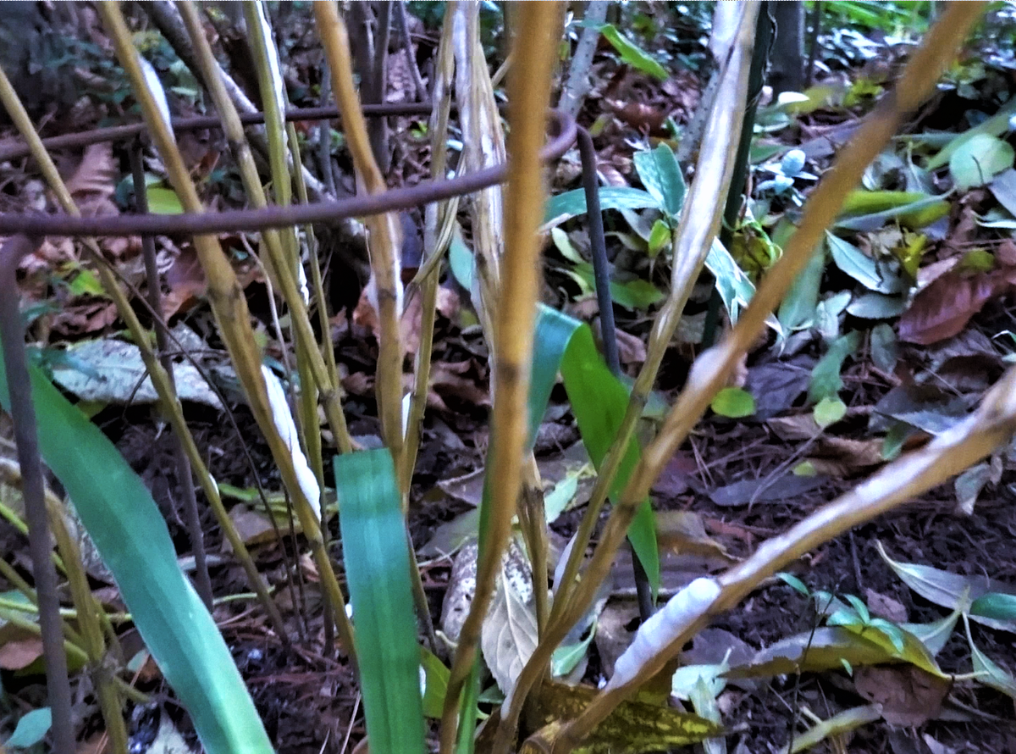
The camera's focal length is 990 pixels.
When the metal rod @ (x=609, y=321) and the green leaf @ (x=590, y=412) are compared by camera distance, the farther is the metal rod.
The distance from the camera to the broad dead leaf @ (x=510, y=622) is 58.7 cm.
Between the fallen brown leaf @ (x=902, y=692) and the metal rod @ (x=609, y=321), the distance is 28.8 cm.
